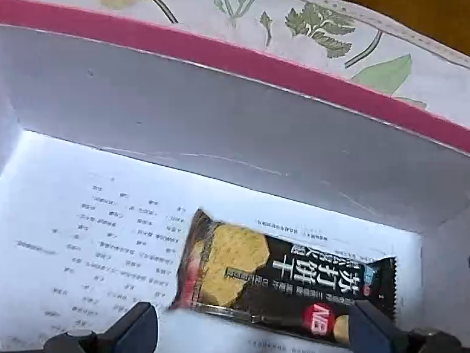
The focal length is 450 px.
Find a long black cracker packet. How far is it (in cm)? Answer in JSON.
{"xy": [237, 272], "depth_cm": 23.8}
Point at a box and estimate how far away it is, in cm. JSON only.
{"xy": [29, 191], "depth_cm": 24.3}
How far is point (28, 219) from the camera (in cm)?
23.6
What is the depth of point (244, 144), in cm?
23.9
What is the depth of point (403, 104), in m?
0.20
